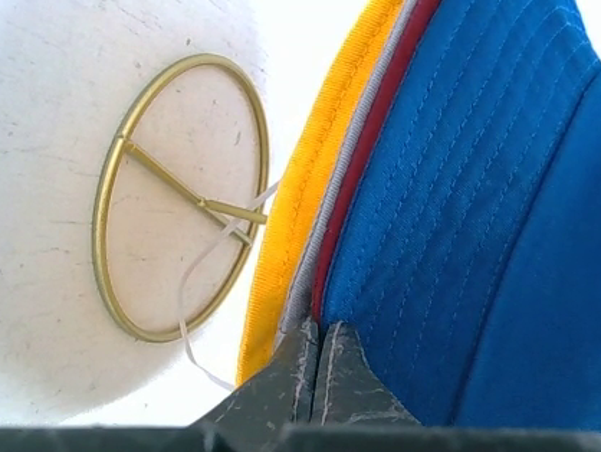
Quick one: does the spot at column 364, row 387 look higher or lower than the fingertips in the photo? lower
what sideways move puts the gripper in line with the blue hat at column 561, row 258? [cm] 7.5 centimeters to the right
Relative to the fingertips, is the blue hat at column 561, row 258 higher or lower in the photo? higher
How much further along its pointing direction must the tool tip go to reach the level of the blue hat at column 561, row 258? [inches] 1.5 inches
